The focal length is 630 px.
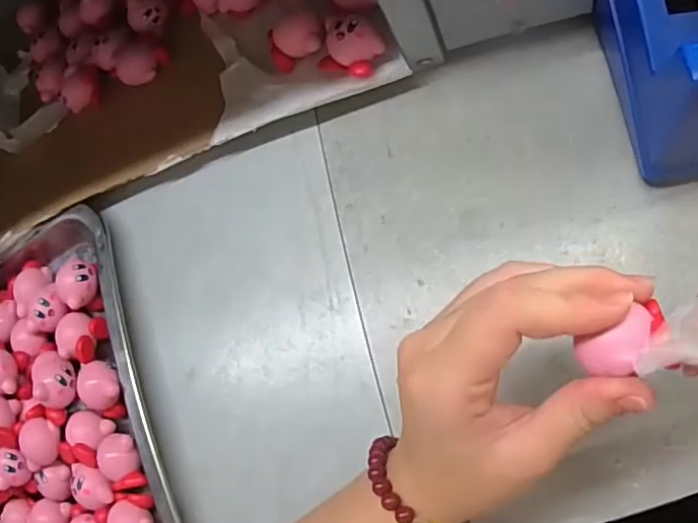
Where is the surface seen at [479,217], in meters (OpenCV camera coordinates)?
(0.068, -0.024, 0.324)

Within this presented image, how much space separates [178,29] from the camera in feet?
1.28

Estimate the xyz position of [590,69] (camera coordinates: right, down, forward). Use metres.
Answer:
(0.130, -0.110, 0.319)

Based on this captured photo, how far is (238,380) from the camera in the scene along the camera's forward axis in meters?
0.35

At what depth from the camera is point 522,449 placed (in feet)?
0.66

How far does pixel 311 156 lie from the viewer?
0.36 meters

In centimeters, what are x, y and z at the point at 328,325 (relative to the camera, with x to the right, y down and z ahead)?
(-1.1, 3.4, 33.7)

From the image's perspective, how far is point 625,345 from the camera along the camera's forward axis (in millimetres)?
185

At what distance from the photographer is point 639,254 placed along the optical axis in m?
0.29

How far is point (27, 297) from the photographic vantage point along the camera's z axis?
380 mm

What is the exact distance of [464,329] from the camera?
7.57 inches

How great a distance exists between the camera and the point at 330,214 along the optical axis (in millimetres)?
352
